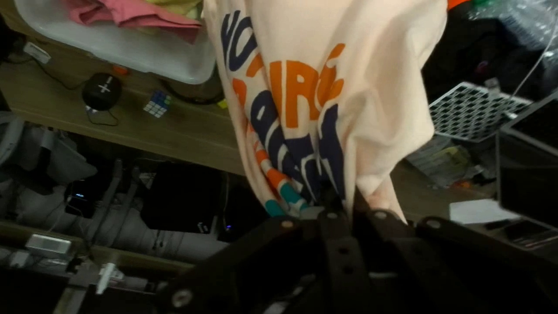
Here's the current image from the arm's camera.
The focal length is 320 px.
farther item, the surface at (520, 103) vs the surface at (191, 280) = the surface at (520, 103)
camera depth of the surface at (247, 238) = 11.1 cm
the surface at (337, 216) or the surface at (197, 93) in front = the surface at (337, 216)
